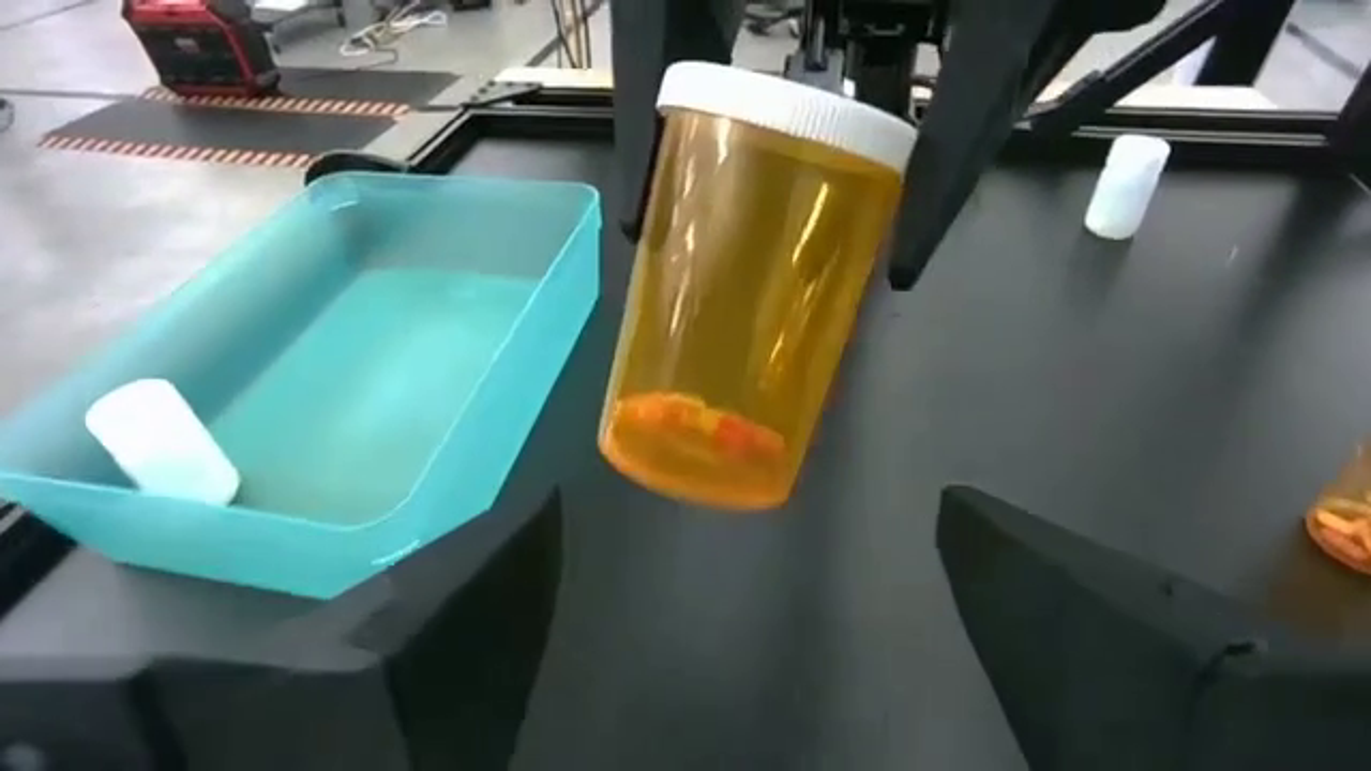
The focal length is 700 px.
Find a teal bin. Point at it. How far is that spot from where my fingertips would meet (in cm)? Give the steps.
Where the fingertips would meet: at (756, 513), depth: about 11.0 cm
Teal bin: at (358, 345), depth: about 40.7 cm
Forward = object depth - fingertip depth = 40.7 - 11.0 = 29.7 cm
Right of the fingertips: about -20.6 cm
Down from the fingertips: about -4.6 cm
Distance = sqrt(forward^2 + right^2 + down^2) = sqrt(29.7^2 + (-20.6)^2 + (-4.6)^2) = 36.4 cm
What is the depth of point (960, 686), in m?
0.25
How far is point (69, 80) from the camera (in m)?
3.20
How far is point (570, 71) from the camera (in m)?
0.72
